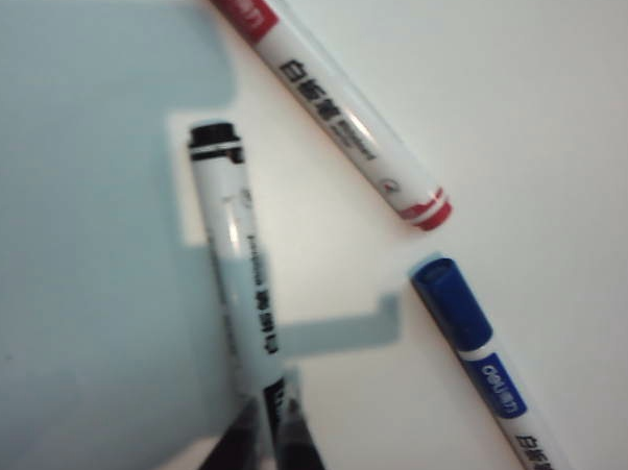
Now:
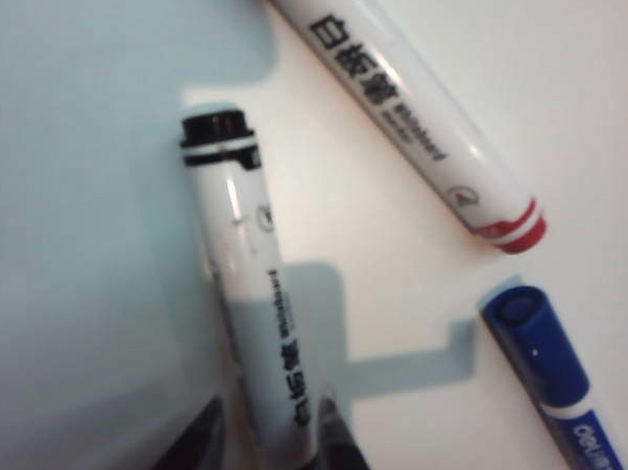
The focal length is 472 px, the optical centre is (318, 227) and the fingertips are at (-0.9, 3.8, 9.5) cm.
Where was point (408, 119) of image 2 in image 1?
[348, 130]
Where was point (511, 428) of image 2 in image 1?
[438, 374]
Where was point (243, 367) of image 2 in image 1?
[228, 308]
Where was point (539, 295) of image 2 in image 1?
[450, 262]
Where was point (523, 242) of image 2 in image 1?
[433, 220]
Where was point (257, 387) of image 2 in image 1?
[238, 322]
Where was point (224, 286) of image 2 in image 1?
[216, 246]
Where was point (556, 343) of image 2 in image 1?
[463, 297]
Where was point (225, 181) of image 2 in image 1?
[219, 171]
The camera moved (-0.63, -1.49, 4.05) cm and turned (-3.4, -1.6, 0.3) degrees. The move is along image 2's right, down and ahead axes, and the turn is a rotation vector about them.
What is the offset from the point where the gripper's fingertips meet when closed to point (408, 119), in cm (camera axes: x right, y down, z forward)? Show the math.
Same point in image 1: (348, 130)
Lens distortion: small
Without the rotation = (348, 130) rotated by (3.4, 1.6, -0.3) degrees = (361, 100)
Shift in x = 361 - 408 = -47 px
Pixels from centre = 361 - 318 = 43 px
Depth = (focal length × move right - pixels from centre × move ahead) / shift = (472 × (-0.63) - 43 × 4.05) / (-47) = (-297.36 - 174.15) / (-47) = -471.51 / (-47) = 10.0 cm
Right of the camera = (x - centre x) × depth / focal length = (408 - 318) × 10.0 / 472 = 1.9 cm
Down from the camera = (y - centre y) × depth / focal length = (119 - 227) × 10.0 / 472 = -2.3 cm
From the fingertips = (right, down, depth) - fingertips = (1.9, -2.3, 10.0) - (-0.9, 3.8, 9.5) = (2.8, -6.1, 0.5) cm
Between the fingers? no
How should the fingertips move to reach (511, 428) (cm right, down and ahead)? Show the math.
Same point in image 1: (438, 374)
Lens distortion: small
Without the rotation = (438, 374) rotated by (3.4, 1.6, -0.3) degrees = (451, 344)
Shift in y = 344 - 428 = -84 px
Pixels from centre = 344 - 227 = 117 px
Depth = (focal length × move down - pixels from centre × move ahead) / shift = (472 × (-1.49) - 117 × 4.05) / (-84) = (-703.28 - 473.85) / (-84) = -1177.13 / (-84) = 14.0 cm
Right of the camera = (x - centre x) × depth / focal length = (511 - 318) × 14.0 / 472 = 5.7 cm
Down from the camera = (y - centre y) × depth / focal length = (428 - 227) × 14.0 / 472 = 6.0 cm
From the fingertips = (right, down, depth) - fingertips = (5.7, 6.0, 14.0) - (-0.9, 3.8, 9.5) = (6.6, 2.2, 4.5) cm
Between the fingers? no
